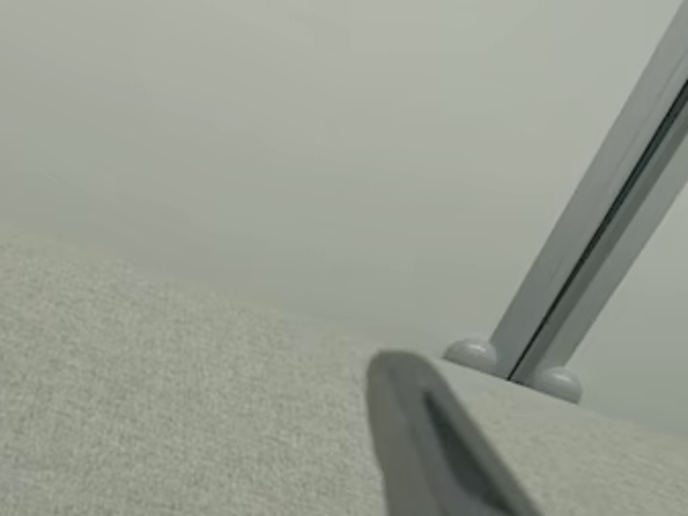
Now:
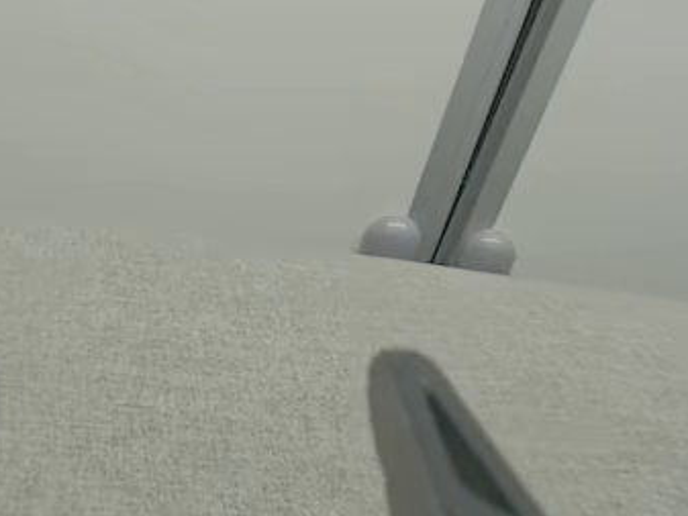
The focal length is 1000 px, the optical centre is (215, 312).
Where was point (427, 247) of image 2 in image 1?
[503, 370]
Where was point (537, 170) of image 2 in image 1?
[614, 321]
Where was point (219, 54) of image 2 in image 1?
[350, 171]
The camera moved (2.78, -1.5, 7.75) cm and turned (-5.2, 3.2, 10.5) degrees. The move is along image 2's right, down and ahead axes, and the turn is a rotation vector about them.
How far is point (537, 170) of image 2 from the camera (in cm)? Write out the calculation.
Match in image 1: (614, 321)
Lens distortion: small
Without the rotation = (614, 321) rotated by (5.2, -3.2, -10.5) degrees = (540, 164)
Disparity in y = 164 - 170 = -6 px, too small to triangulate
Estimated depth ≈ 66.9 cm
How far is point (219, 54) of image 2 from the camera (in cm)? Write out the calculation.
Match in image 1: (350, 171)
Lens distortion: small
Without the rotation = (350, 171) rotated by (5.2, -3.2, -10.5) degrees = (259, 61)
Disparity in x = 259 - 219 = 40 px
Pixels from centre = 259 - 215 = 44 px
Depth = (focal length * move right - pixels from centre * move ahead) / disparity = (1000 * 2.78 - 44 * 7.75) / 40 = (2780 - 341) / 40 = 2439 / 40 = 61.0 cm
